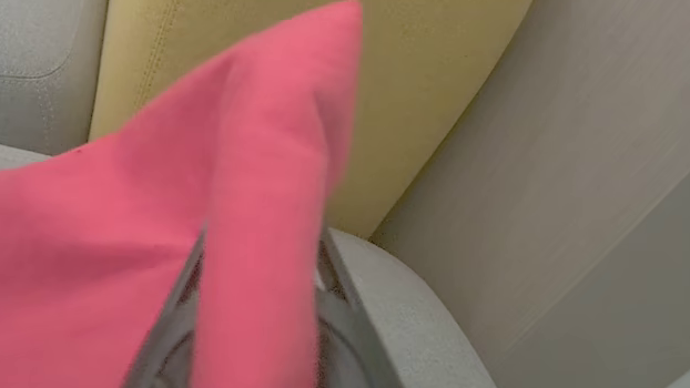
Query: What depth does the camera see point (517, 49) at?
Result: Approx. 0.513 m.
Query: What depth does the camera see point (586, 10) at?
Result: Approx. 0.464 m.
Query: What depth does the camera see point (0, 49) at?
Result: Approx. 0.439 m.
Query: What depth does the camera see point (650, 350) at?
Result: Approx. 0.497 m.
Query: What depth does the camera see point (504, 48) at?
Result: Approx. 0.482 m.
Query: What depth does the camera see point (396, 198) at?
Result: Approx. 0.564 m.
